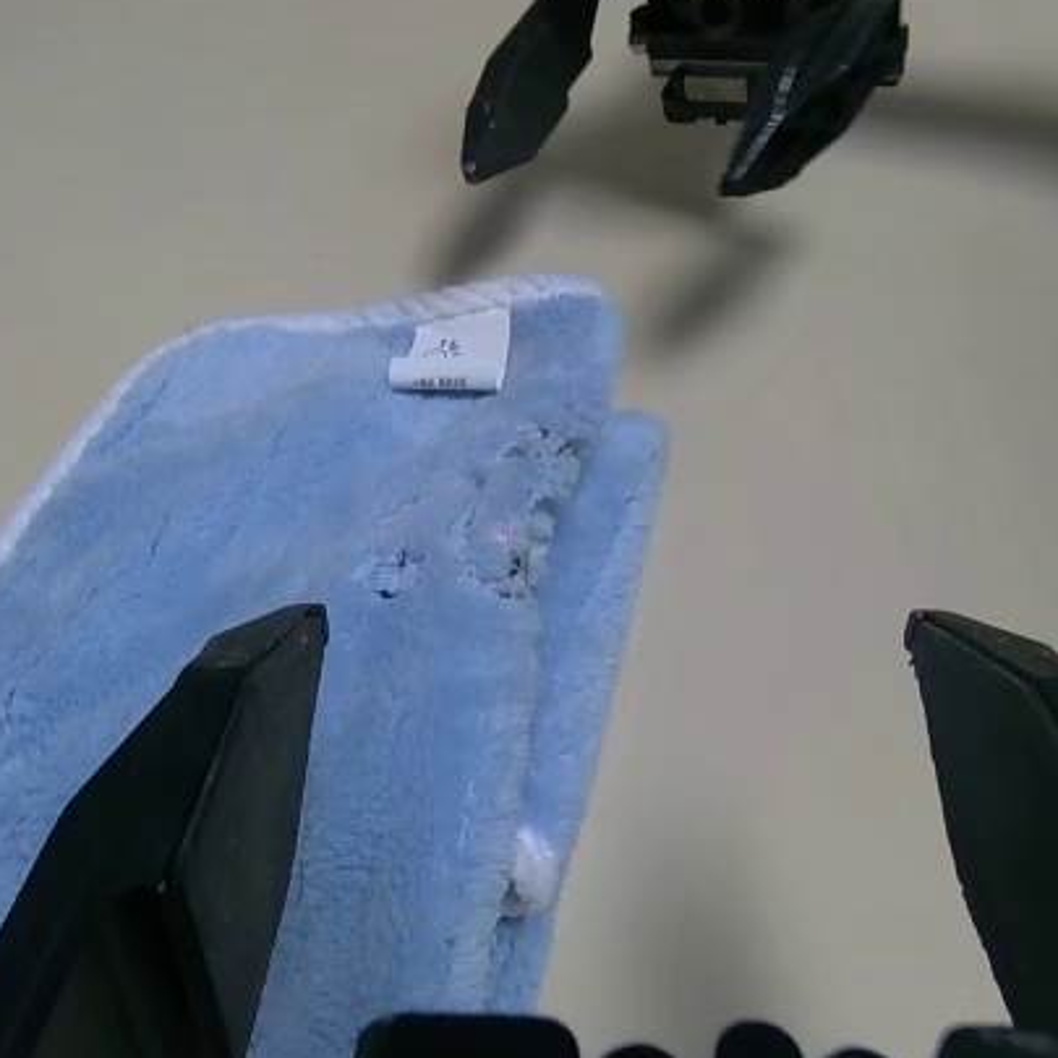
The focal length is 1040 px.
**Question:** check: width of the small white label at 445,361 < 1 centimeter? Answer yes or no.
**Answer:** No

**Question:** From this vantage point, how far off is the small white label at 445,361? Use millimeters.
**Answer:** Approximately 263 millimeters

